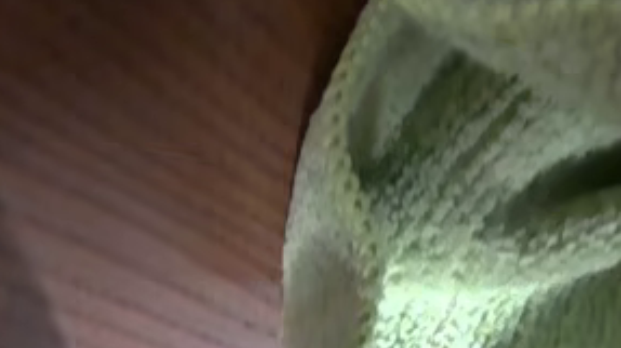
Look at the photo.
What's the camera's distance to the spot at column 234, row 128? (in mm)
about 103 millimeters
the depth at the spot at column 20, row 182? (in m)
about 0.090 meters
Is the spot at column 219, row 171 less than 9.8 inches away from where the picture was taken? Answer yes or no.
yes
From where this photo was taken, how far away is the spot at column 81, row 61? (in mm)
about 88 millimeters
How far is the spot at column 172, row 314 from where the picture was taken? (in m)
about 0.113 meters
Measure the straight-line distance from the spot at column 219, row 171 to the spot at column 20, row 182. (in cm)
about 2.7 centimeters
